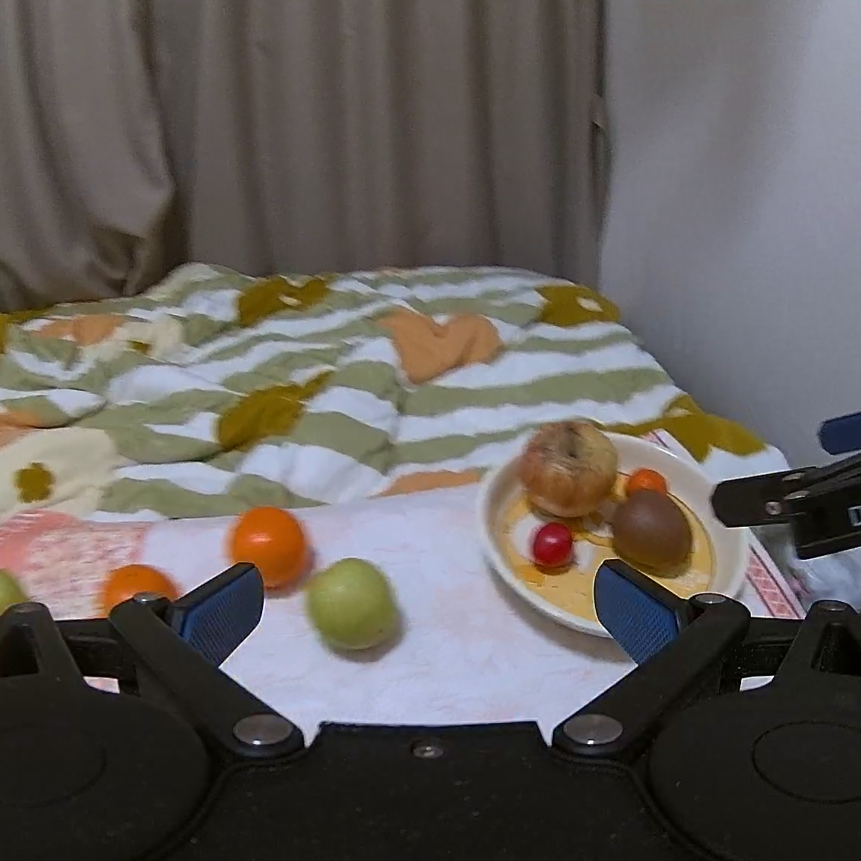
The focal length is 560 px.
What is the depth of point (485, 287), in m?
1.237
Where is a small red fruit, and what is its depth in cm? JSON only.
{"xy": [552, 540], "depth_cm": 36.3}
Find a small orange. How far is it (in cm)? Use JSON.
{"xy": [265, 536], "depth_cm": 35.3}
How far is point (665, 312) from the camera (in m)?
1.158
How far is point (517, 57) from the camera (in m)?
1.168
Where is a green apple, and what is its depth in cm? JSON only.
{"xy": [348, 598], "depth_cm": 30.9}
